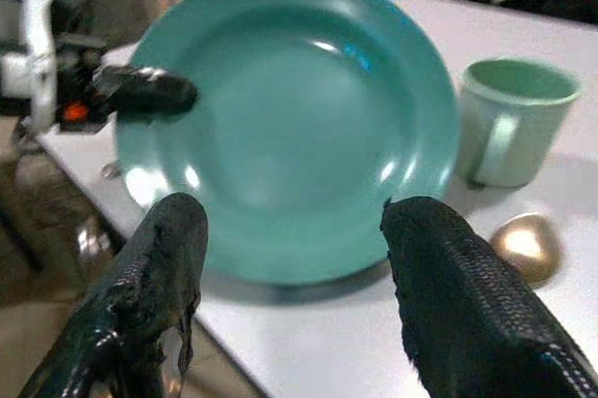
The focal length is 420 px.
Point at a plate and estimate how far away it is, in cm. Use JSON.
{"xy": [323, 118], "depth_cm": 30.0}
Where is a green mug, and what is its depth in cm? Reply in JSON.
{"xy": [516, 101], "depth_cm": 28.9}
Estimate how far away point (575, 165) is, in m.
0.365
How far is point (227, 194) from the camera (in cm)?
28.8
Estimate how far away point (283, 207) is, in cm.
28.5
